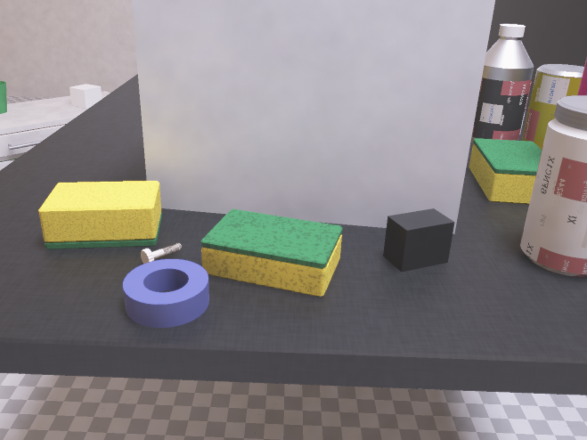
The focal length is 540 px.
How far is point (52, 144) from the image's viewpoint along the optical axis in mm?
709

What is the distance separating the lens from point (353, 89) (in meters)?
0.464

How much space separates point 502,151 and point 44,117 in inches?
60.43

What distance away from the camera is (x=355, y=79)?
0.460 meters

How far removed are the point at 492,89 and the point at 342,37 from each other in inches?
13.39

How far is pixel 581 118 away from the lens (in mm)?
400

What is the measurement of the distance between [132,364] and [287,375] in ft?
0.338

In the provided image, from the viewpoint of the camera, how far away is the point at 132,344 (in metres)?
0.351

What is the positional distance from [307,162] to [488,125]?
1.130 feet

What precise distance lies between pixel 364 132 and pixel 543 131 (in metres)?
0.293

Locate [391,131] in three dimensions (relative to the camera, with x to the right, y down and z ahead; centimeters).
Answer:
(8.6, -7.8, 47.5)

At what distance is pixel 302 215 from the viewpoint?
1.712ft

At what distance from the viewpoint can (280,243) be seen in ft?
1.363

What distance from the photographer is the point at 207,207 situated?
0.531 metres

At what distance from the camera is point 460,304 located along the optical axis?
15.97 inches

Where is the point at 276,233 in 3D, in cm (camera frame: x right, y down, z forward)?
(-1.4, 1.1, 43.0)

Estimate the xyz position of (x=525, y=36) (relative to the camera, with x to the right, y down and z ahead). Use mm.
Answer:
(704, -560, 1643)
